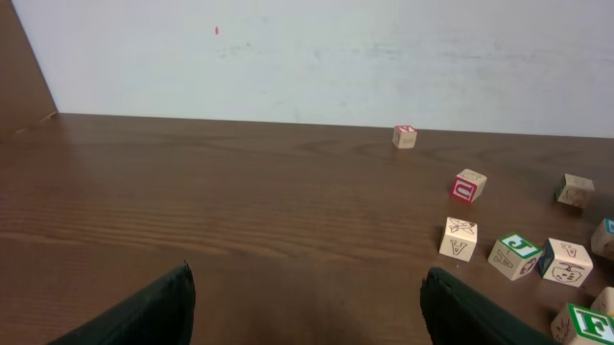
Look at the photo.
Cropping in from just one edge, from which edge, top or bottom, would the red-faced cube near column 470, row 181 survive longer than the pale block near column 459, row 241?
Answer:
bottom
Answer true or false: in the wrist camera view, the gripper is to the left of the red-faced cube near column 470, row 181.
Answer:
true
